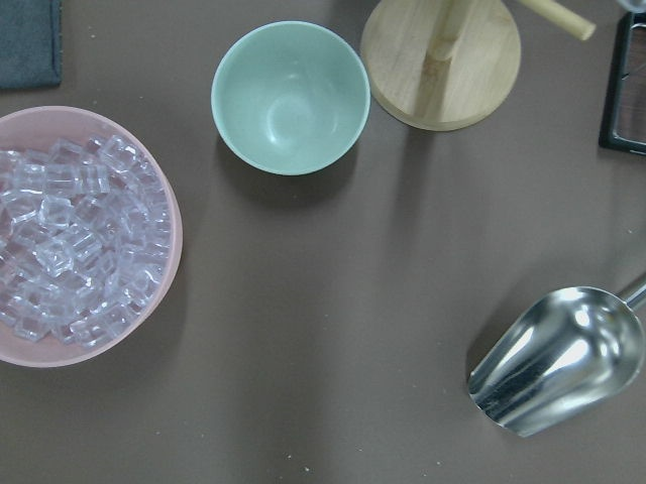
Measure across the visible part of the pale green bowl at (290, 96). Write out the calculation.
Actual size ≈ 13.5 cm
Edge pixels: (211, 98), (370, 98)
Apparent size = 370 − 211 = 159 px
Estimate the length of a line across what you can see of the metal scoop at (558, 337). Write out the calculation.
Actual size ≈ 9.8 cm
Edge pixels: (539, 300), (594, 404)
Apparent size = √((594 − 539)² + (404 − 300)²) = 118 px
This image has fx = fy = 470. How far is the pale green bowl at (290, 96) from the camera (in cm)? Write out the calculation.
Depth = focal length × actual size / apparent size = 470 × 13.5 / 159 = 39.9 cm
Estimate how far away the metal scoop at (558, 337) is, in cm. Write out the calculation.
Depth = focal length × actual size / apparent size = 470 × 9.8 / 118 = 39.0 cm
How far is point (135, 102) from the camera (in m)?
0.458
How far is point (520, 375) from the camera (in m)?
0.400
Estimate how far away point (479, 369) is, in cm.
40.4
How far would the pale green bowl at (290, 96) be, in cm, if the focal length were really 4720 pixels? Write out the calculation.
Depth = focal length × actual size / apparent size = 4720 × 13.5 / 159 = 400.8 cm
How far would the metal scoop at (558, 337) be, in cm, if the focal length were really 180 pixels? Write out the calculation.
Depth = focal length × actual size / apparent size = 180 × 9.8 / 118 = 14.9 cm
